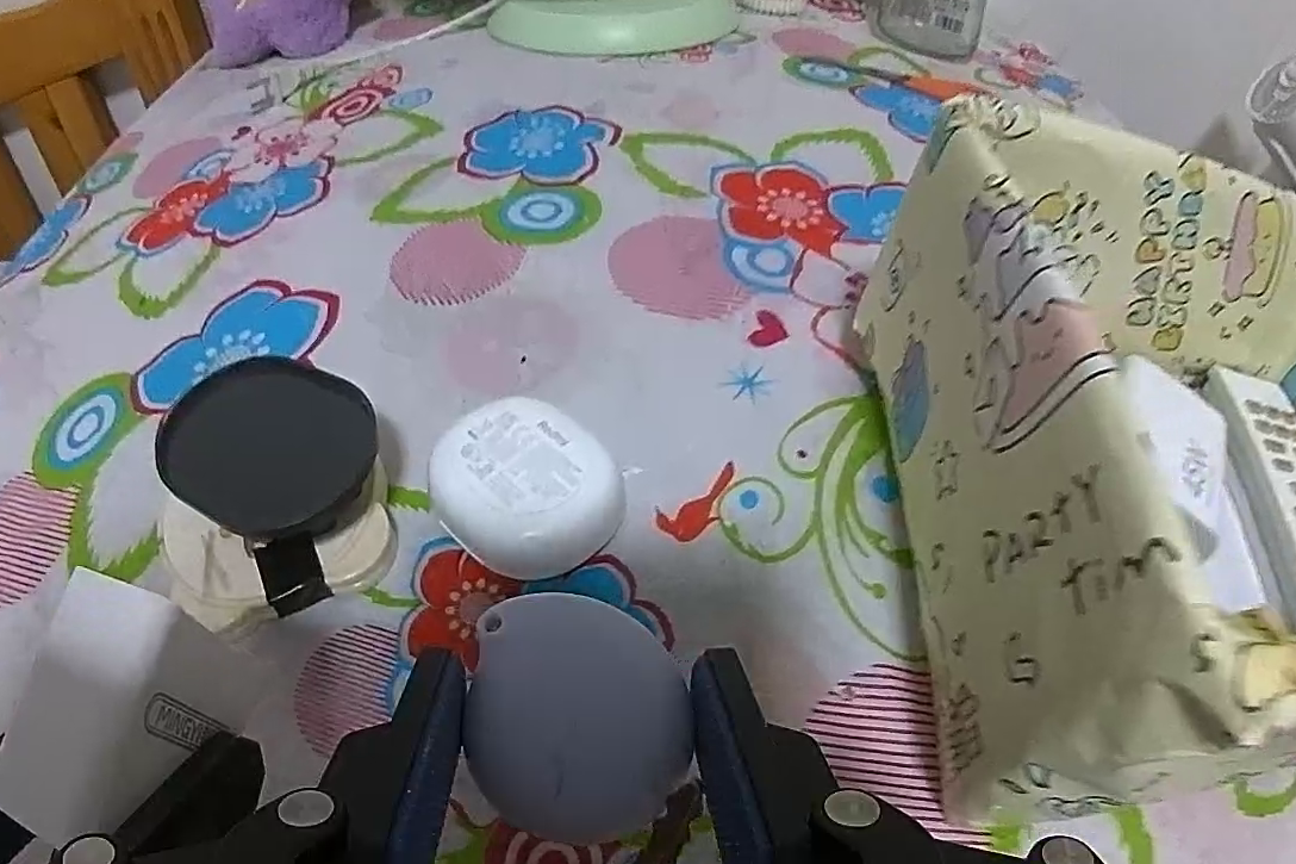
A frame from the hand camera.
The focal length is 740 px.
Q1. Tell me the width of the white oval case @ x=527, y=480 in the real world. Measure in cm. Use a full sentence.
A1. A grasp on the white oval case @ x=527, y=480 requires a jaw opening of about 5.2cm.

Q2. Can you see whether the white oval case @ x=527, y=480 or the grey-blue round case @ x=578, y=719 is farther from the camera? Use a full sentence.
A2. Of the white oval case @ x=527, y=480 and the grey-blue round case @ x=578, y=719, the one with the larger depth is the white oval case.

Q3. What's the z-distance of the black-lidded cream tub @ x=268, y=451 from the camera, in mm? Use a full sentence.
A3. The estimated depth of the black-lidded cream tub @ x=268, y=451 from the camera is 189mm.

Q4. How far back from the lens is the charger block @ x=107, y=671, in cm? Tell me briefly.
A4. The camera is separated from the charger block @ x=107, y=671 by 9.4cm.

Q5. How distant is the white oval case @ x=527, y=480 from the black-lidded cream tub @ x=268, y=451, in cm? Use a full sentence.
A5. Going straight from the black-lidded cream tub @ x=268, y=451 to the white oval case @ x=527, y=480 covers 7.3cm.

